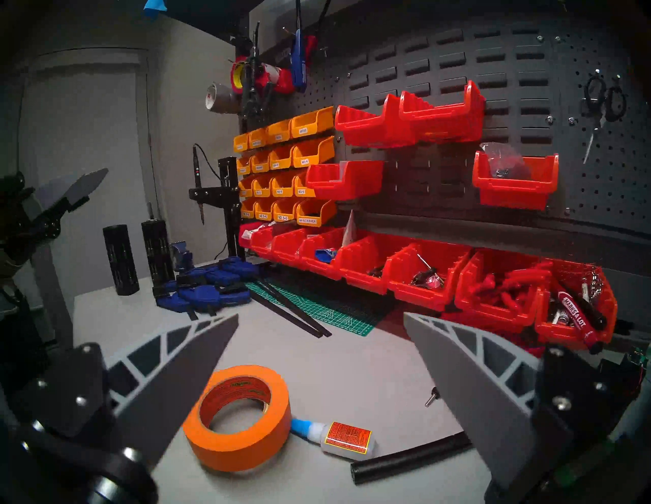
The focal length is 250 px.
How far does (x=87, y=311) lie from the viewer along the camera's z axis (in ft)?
1.79

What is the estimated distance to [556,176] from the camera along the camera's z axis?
0.24 meters

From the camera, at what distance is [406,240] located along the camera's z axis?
0.52 m

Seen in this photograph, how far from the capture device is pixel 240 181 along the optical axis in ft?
2.87

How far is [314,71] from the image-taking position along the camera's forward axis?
62.9 centimetres

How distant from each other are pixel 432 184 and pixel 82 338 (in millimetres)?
811

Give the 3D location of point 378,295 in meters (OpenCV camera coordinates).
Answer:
(0.144, 0.114, 0.618)

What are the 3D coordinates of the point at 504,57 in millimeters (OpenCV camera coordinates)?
(324, -341, 344)

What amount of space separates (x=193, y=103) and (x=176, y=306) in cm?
139.9

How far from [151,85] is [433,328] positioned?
268.1 centimetres

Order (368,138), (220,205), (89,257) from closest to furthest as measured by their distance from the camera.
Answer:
(368,138) < (220,205) < (89,257)

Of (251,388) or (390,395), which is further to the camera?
(390,395)

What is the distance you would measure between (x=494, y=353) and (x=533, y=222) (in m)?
0.46

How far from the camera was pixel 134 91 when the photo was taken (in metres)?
1.73

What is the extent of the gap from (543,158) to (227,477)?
0.62 meters

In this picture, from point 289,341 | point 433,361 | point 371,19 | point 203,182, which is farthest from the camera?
point 203,182

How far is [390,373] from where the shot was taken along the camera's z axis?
36.2 centimetres

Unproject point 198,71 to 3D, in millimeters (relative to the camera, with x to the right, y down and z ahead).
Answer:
(-718, -1051, 1286)

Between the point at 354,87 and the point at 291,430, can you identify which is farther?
the point at 354,87

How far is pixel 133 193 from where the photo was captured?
1.89m

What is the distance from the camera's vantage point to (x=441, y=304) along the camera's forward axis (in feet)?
1.19

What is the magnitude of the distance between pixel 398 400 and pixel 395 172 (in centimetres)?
44.8

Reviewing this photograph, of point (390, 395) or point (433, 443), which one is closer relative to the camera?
point (433, 443)
